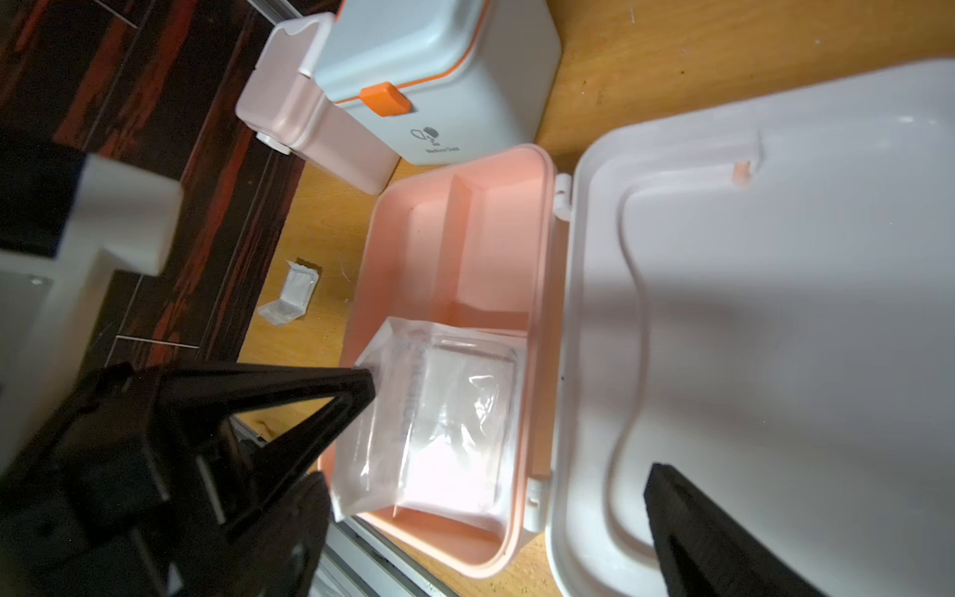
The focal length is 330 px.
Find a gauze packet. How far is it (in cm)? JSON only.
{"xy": [444, 423], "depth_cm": 17.6}
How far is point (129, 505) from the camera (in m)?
0.082
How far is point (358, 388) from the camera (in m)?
0.158
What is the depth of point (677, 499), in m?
0.086
